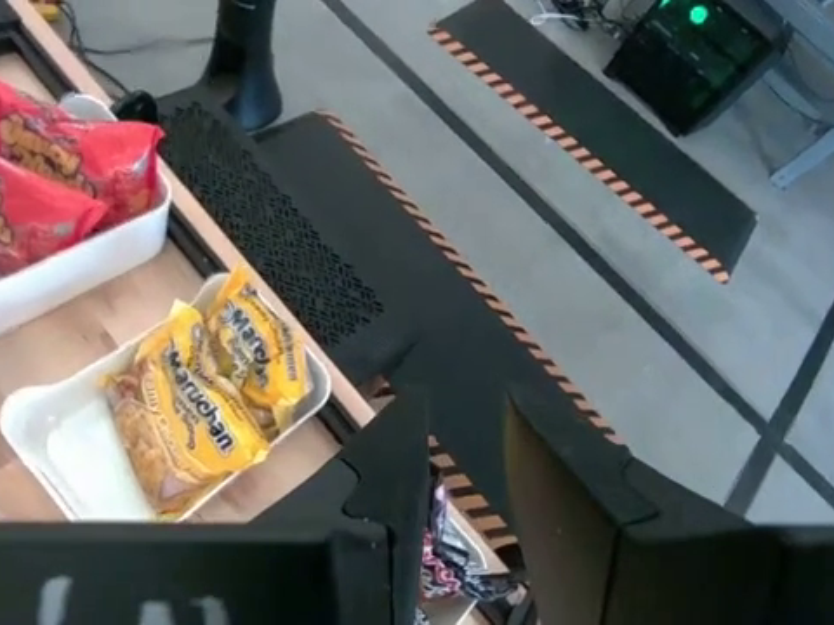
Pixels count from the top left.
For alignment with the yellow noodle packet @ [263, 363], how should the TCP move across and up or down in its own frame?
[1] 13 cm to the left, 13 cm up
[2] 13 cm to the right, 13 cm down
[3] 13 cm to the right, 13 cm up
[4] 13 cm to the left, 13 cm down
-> [4]
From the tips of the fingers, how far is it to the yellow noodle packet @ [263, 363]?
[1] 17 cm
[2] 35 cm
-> [2]
